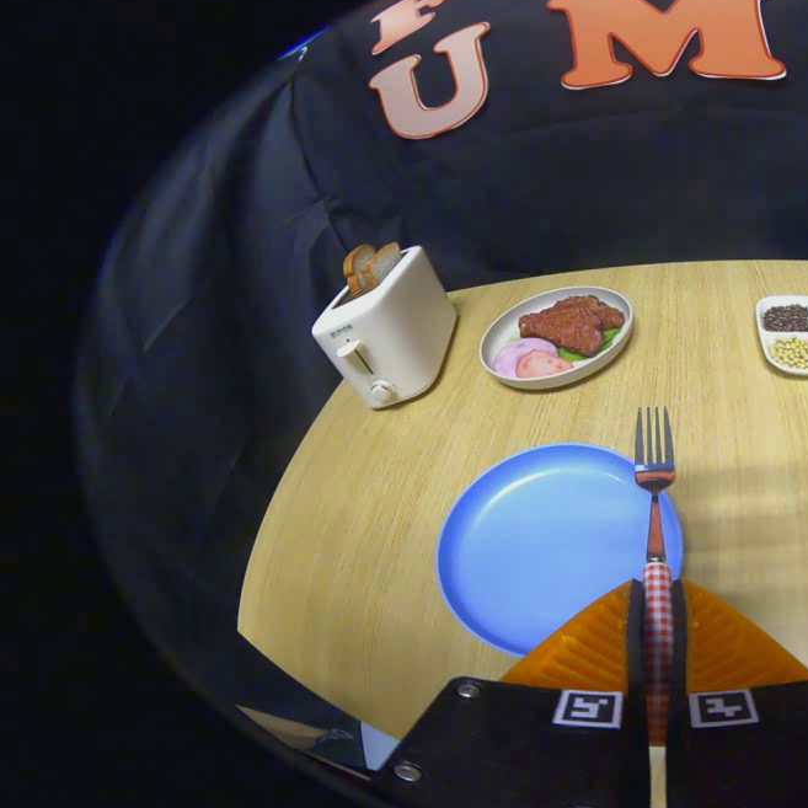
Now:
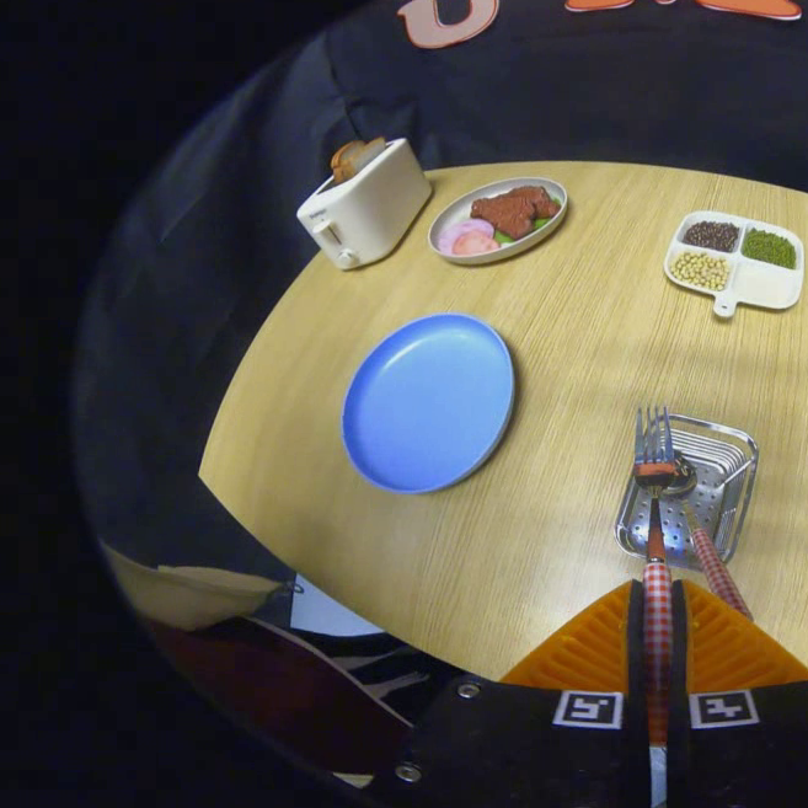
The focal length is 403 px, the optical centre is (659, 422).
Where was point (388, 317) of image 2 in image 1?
[455, 462]
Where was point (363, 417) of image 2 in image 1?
[463, 578]
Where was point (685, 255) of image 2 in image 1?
[778, 342]
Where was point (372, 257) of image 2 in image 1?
[412, 390]
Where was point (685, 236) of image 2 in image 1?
[766, 324]
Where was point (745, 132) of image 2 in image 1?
[757, 215]
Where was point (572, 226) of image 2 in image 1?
[643, 334]
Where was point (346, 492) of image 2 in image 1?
[461, 668]
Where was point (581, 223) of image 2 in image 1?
[650, 329]
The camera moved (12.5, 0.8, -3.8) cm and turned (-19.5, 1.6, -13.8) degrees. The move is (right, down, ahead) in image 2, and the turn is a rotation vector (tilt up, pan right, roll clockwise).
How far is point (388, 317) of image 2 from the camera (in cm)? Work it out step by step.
Same point in image 1: (455, 462)
Lens distortion: too large to triangulate
Depth ~ 40.1 cm
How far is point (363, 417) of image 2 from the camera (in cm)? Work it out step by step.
Same point in image 1: (463, 578)
Lens distortion: too large to triangulate
Depth ~ 34.2 cm
